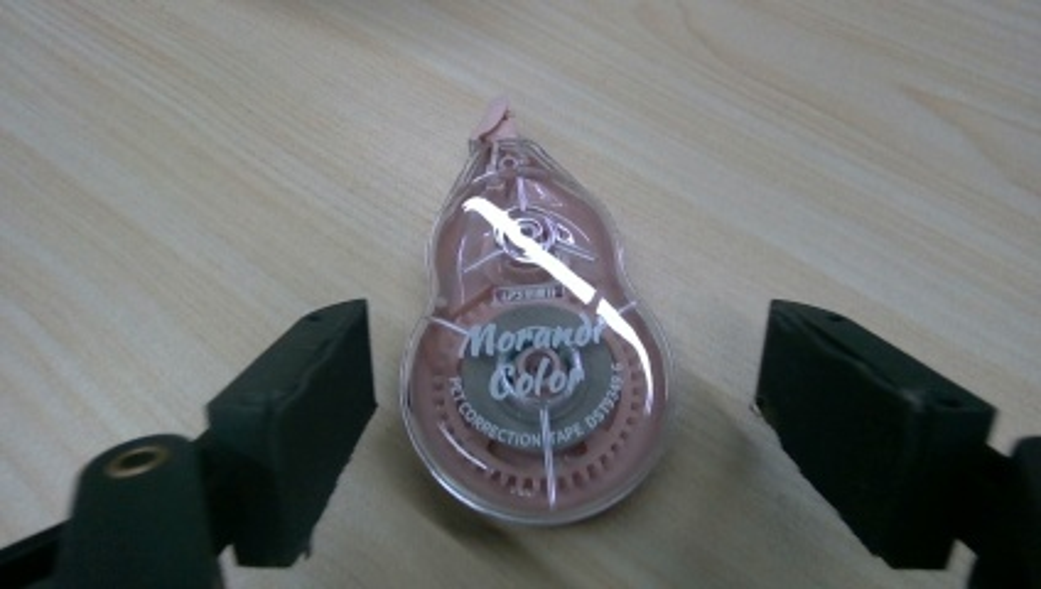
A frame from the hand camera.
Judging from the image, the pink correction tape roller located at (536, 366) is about 7 cm long.
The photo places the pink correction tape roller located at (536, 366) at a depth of 10 cm.
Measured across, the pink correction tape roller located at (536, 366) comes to 5 cm.
